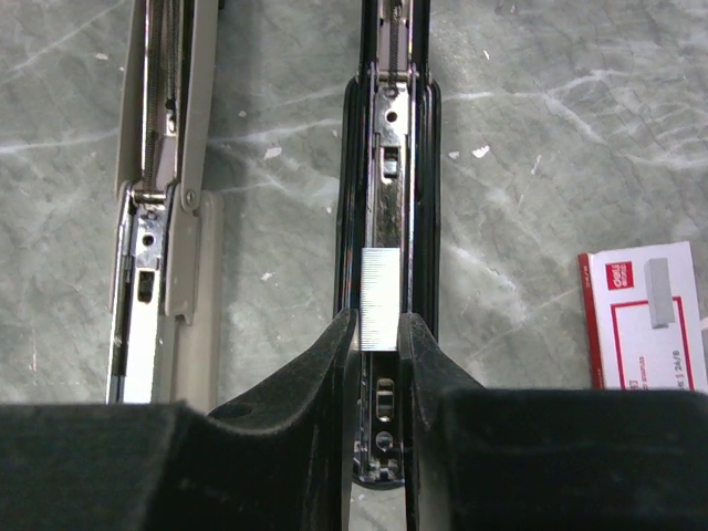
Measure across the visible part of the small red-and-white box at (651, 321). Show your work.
Real span ≈ 4.1 cm
Endpoints: (588, 329), (699, 316)
Span in pixels = √((699 − 588)² + (329 − 316)²) = 112 px
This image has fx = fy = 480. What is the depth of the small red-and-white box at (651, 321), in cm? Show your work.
Depth = focal length × real span / span in pixels = 480 × 4.1 / 112 = 17.6 cm
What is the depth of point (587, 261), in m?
0.180
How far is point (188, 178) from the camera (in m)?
0.168
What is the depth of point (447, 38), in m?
0.192
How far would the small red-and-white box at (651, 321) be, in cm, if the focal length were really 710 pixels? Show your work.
Depth = focal length × real span / span in pixels = 710 × 4.1 / 112 = 26.0 cm
